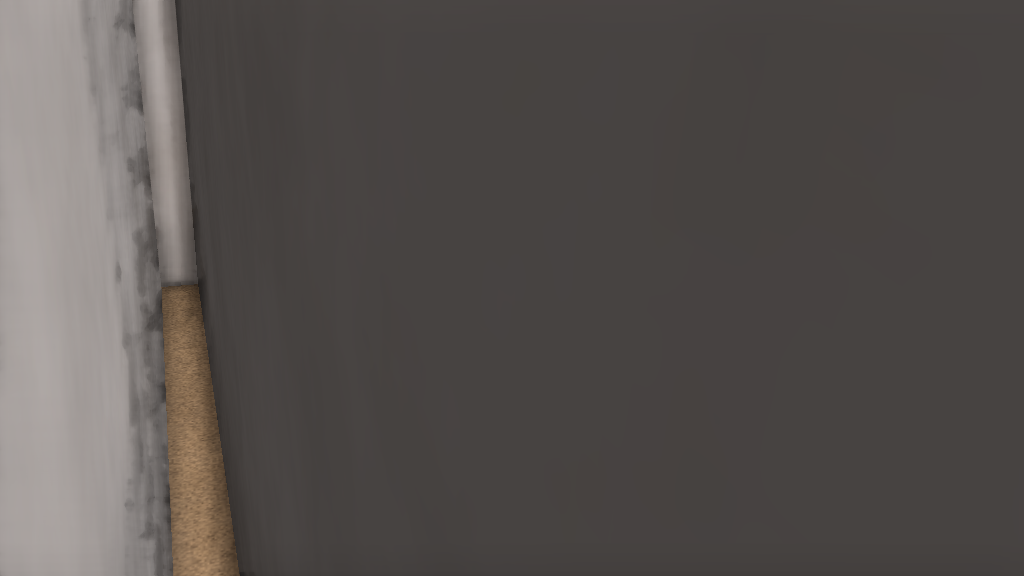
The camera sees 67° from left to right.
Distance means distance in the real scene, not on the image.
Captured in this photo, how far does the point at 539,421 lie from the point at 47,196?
0.304 m

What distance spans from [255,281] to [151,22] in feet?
5.724

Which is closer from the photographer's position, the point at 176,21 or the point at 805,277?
the point at 805,277

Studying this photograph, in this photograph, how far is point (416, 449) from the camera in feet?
0.628

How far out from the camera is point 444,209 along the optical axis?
0.512 feet

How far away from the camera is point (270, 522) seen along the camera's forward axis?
615 mm

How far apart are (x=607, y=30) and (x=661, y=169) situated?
0.067 ft

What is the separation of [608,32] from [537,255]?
0.119 ft

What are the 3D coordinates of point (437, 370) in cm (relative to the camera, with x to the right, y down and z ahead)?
(-1.6, 1.8, 17.0)

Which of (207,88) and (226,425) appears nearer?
(207,88)

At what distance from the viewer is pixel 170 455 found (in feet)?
5.065

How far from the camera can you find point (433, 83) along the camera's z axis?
0.511 ft

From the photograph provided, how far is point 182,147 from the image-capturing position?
2131 millimetres

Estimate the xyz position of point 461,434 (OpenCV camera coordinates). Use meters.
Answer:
(-0.010, 0.030, 0.158)

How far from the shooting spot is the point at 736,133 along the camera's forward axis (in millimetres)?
74

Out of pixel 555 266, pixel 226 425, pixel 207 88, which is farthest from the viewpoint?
pixel 226 425

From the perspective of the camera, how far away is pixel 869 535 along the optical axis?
0.209 feet

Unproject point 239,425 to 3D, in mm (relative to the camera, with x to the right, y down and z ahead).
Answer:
(-320, 162, 905)

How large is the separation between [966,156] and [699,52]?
32 millimetres

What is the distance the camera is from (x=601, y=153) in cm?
9.8

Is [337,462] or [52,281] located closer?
[337,462]

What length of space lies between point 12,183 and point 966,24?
294mm

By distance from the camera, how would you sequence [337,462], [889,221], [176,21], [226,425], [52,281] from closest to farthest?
[889,221] → [337,462] → [52,281] → [226,425] → [176,21]
